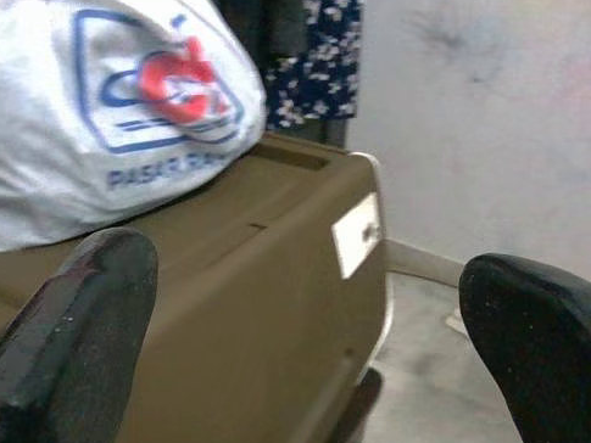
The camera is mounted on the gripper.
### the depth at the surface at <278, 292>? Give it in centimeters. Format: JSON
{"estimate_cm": 34.1}

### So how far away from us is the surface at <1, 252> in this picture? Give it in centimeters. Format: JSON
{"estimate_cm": 31.8}

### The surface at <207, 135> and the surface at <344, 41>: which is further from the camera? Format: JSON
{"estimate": "surface at <344, 41>"}

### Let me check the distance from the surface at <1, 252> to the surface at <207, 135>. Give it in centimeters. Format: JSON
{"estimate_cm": 16.8}

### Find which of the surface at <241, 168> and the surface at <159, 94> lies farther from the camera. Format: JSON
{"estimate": "surface at <241, 168>"}

